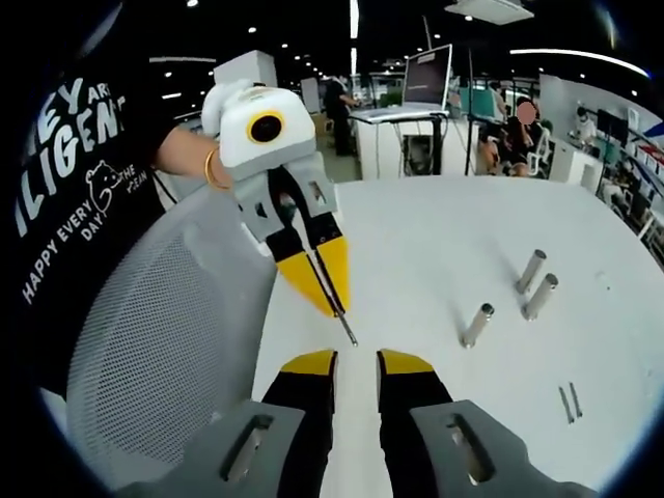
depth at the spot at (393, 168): 1928 millimeters
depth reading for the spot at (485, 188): 476 millimeters
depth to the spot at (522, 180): 524 millimeters
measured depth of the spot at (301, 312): 259 millimeters
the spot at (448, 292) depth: 255 millimeters
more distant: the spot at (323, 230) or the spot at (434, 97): the spot at (434, 97)
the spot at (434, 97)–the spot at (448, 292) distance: 626 millimeters
